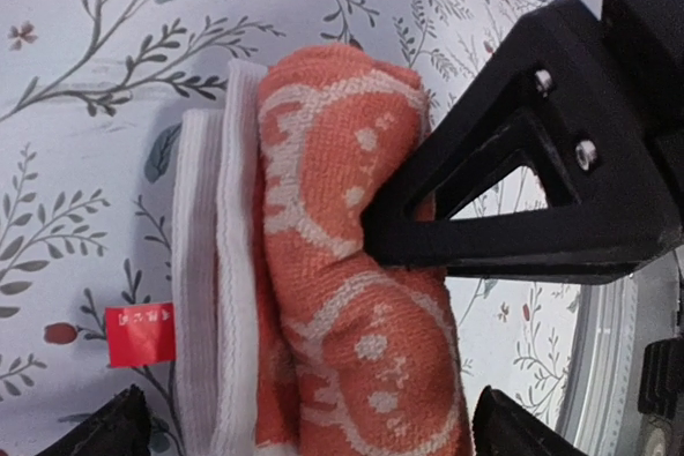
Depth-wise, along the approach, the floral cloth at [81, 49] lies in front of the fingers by 2.1in.
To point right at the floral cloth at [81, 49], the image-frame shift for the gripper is up.
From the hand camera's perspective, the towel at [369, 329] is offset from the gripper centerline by 1.1in up.
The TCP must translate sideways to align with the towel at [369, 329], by 0.5in to the right.
